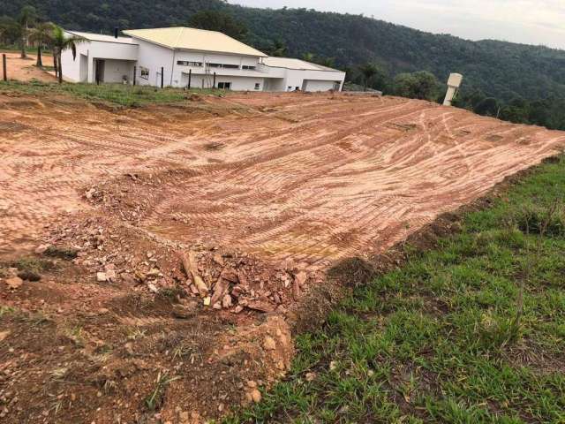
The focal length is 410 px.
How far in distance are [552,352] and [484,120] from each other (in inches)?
900

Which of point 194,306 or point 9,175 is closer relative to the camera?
point 194,306

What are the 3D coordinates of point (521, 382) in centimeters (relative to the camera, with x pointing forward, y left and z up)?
(371, -217, -154)

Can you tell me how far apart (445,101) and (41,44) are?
102ft

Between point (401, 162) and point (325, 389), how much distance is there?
1095cm

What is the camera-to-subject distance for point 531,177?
1246cm

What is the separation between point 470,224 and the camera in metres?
8.11

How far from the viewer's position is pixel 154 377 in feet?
11.7

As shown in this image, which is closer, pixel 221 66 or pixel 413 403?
pixel 413 403

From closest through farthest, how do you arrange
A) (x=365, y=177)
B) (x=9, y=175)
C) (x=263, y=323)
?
(x=263, y=323) < (x=9, y=175) < (x=365, y=177)

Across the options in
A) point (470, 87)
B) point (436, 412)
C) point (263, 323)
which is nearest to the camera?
point (436, 412)

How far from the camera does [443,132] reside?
61.9 feet

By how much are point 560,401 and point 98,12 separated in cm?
7370

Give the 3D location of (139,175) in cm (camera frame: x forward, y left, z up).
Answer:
(889, 310, 80)

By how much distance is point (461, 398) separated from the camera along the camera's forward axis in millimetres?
3607

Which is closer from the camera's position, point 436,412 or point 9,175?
point 436,412

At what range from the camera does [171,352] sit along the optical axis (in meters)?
3.84

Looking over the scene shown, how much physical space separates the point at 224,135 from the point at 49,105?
18.0ft

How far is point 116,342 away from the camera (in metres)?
3.91

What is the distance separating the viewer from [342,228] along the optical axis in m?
8.09

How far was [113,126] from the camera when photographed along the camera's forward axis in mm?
12219

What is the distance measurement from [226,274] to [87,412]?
2.70m

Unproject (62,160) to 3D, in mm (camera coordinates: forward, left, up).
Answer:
(9102, 4907, 1151)
